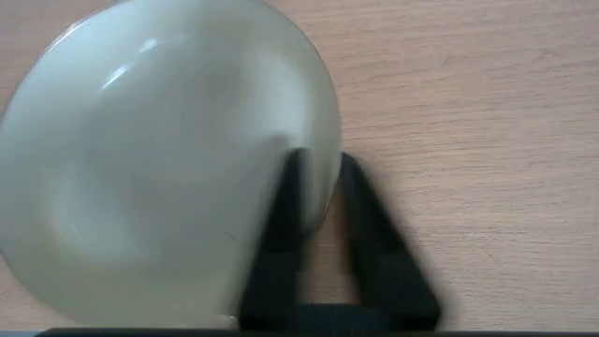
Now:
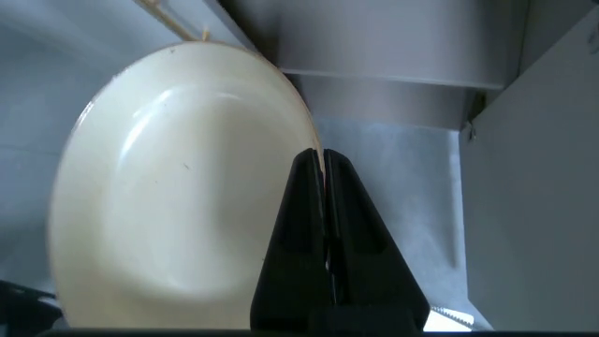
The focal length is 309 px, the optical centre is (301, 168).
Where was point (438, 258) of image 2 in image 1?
out of view
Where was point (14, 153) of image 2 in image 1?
out of view
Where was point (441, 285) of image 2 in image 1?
out of view
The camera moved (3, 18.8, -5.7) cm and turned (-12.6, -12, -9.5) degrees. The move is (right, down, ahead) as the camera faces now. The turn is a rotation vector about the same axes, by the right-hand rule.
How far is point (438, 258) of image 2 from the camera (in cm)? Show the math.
Same point in image 1: out of view, so can't triangulate
Estimated depth ≈ 85.3 cm
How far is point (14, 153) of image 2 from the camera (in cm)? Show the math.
Same point in image 1: out of view, so can't triangulate
Estimated depth ≈ 53.3 cm
